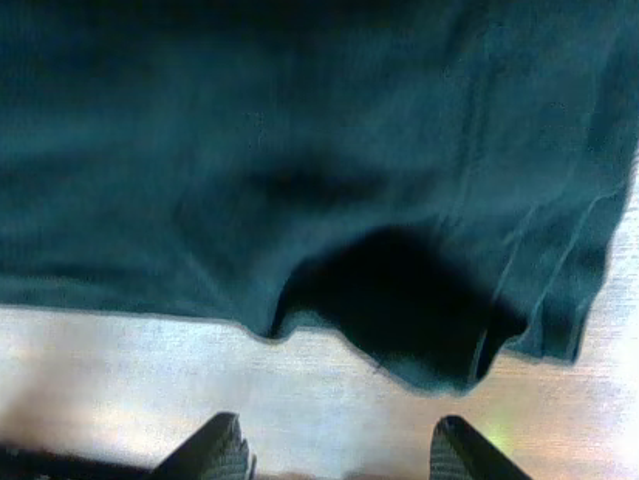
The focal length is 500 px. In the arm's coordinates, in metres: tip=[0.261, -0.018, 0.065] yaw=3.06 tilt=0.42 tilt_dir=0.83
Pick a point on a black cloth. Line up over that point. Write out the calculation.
Black cloth: pixel (321, 155)
Spot straight below the gripper: (397, 227)
Offset right in the image ≈ -0.023 m
Offset up in the image ≈ 0.018 m
Image right, in the arm's axes = (cos(yaw), sin(yaw)) = (cos(3.06), sin(3.06)) = (-0.997, 0.082)
Image up, in the arm's axes = (-sin(yaw), cos(yaw)) = (-0.082, -0.997)
Move = offset right · image right + offset up · image up = -0.023 · (-0.997, 0.082) + 0.018 · (-0.082, -0.997) = (0.021, -0.020) m
Target = tip + move = (0.261, -0.018) + (0.021, -0.020) = (0.282, -0.038) m
Length of the move = √(0.021² + (-0.020)²) = 0.029 m
Lined up to begin with (within 0.02 m)? 0.029 ≥ 0.02, so no
